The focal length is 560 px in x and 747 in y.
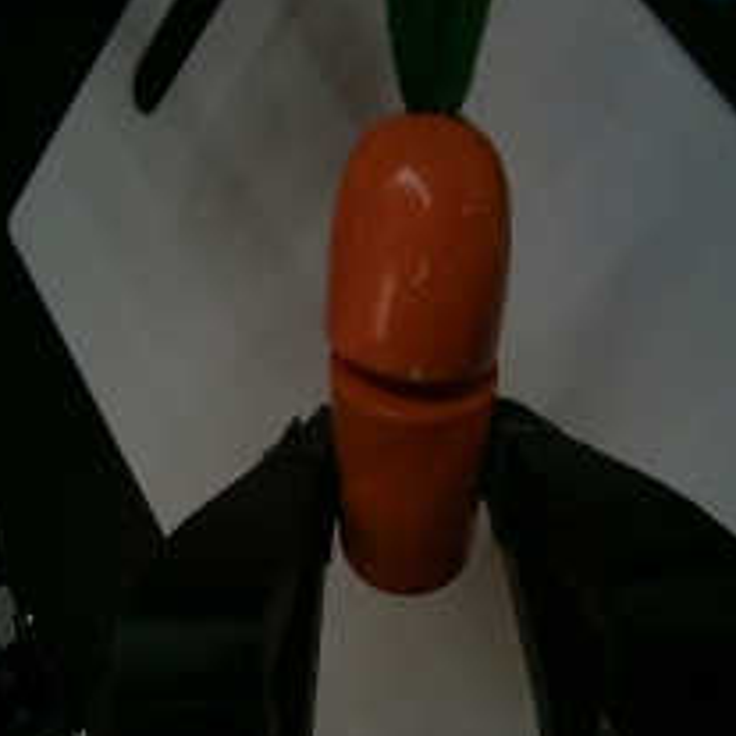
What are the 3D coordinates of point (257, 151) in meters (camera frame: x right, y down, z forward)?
(-0.053, -0.079, 0.271)

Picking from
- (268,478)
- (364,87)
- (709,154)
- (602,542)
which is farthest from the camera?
(364,87)

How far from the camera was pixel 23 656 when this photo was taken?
1.007 feet

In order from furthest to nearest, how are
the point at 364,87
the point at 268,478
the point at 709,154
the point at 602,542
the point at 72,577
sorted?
the point at 72,577 > the point at 364,87 > the point at 709,154 > the point at 268,478 > the point at 602,542

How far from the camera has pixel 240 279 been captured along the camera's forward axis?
0.27 m

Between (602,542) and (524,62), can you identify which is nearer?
(602,542)

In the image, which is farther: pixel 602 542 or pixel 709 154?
pixel 709 154

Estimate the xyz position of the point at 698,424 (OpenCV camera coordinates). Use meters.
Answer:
(0.119, 0.015, 0.197)

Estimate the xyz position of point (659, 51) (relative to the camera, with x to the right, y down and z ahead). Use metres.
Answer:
(0.108, -0.088, 0.202)

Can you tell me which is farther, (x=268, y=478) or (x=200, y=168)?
(x=200, y=168)

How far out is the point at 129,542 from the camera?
0.30 meters

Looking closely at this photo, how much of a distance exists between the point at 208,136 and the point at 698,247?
0.22 m

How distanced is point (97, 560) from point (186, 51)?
210 mm

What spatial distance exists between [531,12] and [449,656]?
199mm

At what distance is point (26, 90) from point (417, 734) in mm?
342

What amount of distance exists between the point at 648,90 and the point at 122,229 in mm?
257

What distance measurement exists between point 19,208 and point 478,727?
32.8 cm

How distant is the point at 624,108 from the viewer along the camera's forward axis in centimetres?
20.6

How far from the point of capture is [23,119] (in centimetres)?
33.3

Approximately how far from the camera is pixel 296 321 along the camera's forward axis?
26.1 centimetres

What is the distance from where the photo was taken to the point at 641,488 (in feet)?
0.30

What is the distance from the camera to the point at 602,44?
0.21 metres

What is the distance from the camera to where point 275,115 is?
0.27 meters
